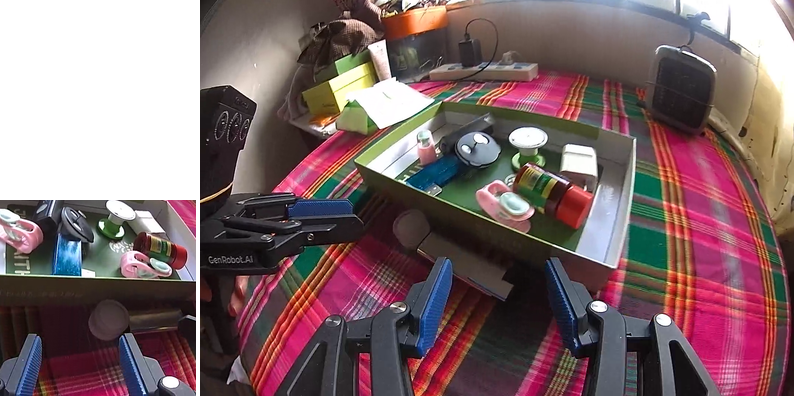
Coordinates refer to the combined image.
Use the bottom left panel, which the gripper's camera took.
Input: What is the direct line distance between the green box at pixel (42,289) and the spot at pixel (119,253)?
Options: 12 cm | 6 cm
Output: 12 cm
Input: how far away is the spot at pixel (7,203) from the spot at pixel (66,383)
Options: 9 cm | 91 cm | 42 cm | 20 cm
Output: 20 cm
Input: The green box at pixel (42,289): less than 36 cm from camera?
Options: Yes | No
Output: Yes
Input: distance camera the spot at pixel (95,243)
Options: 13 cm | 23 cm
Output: 23 cm
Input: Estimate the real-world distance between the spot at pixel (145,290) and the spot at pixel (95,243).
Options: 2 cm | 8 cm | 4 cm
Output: 8 cm
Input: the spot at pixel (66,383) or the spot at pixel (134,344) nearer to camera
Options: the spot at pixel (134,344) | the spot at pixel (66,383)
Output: the spot at pixel (134,344)
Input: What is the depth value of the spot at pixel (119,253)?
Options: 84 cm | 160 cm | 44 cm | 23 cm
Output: 23 cm
